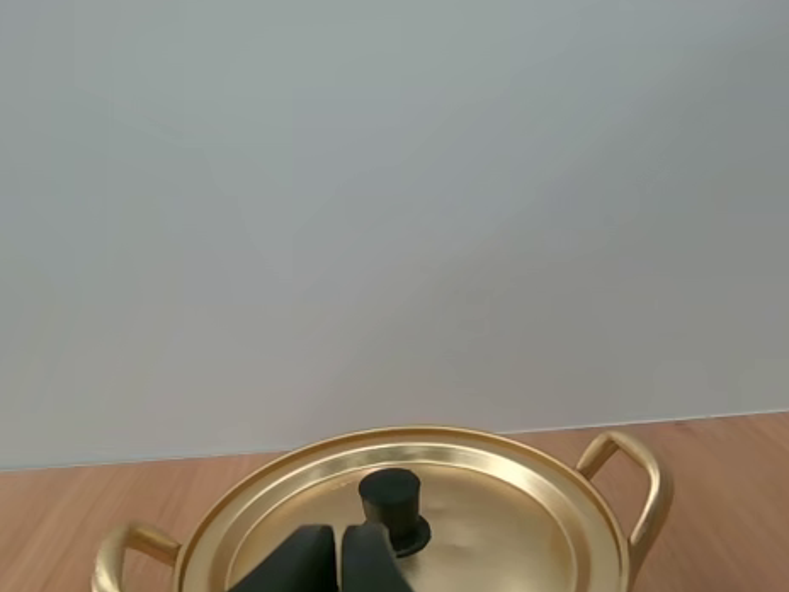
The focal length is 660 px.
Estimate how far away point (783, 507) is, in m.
0.364
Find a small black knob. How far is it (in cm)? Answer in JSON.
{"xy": [391, 506], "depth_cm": 24.0}
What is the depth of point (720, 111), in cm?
36.4
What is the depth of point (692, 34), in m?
0.345
